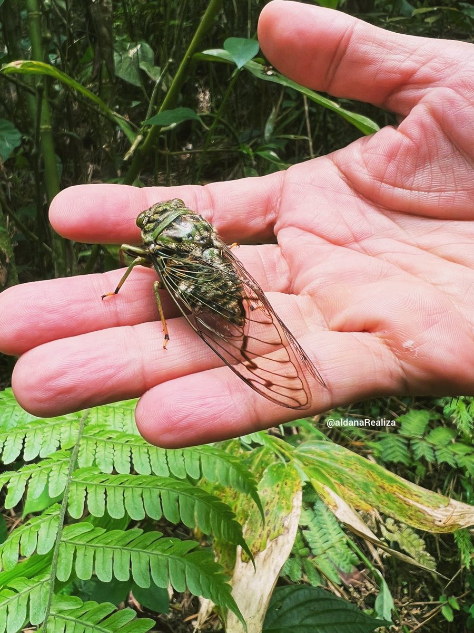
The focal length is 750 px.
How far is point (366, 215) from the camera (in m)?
0.40
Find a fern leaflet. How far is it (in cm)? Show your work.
Position in the image: (142, 561)
Opposite edges: (61, 544), (229, 585)
Span in the image = √((229 - 61)² + (585 - 544)²) = 173 px
True span ≈ 6.8 cm
Distance from the camera = focal length × true span / span in the image = 750 × 6.8 / 173 = 29.5 cm
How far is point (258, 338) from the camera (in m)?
0.34
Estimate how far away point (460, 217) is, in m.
0.38
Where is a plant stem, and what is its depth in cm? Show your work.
Position in the image: (62, 517)
Opposite edges: (43, 631), (86, 411)
Span in the image = √((86 - 43)² + (631 - 411)²) = 224 px
True span ≈ 9.0 cm
Distance from the camera = focal length × true span / span in the image = 750 × 9.0 / 224 = 30.1 cm
